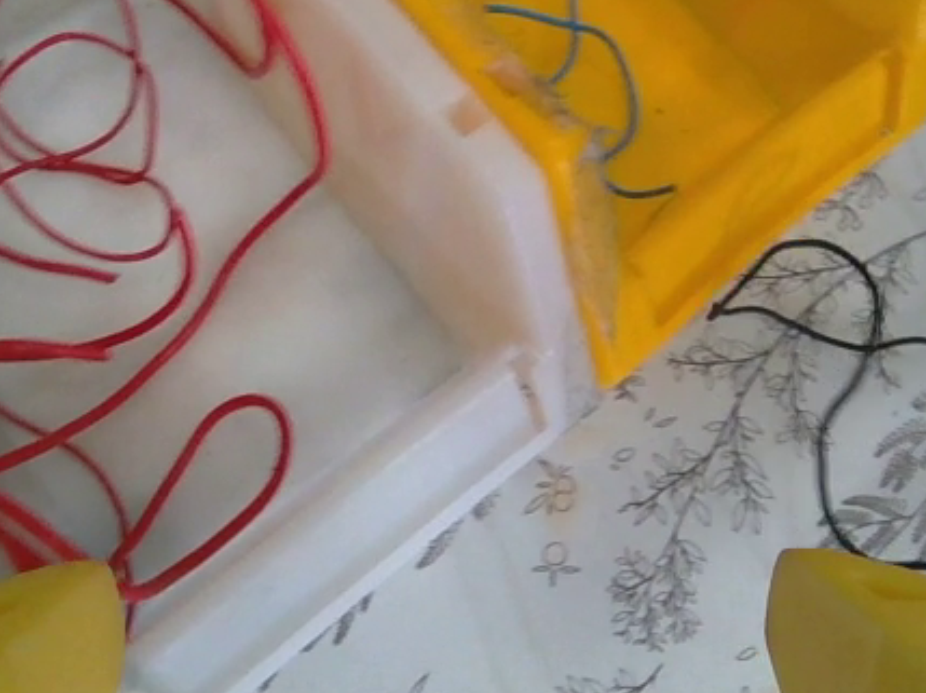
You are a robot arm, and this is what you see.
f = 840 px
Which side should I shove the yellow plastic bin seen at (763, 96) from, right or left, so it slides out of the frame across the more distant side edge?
Right

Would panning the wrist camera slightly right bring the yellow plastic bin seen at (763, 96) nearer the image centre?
Yes

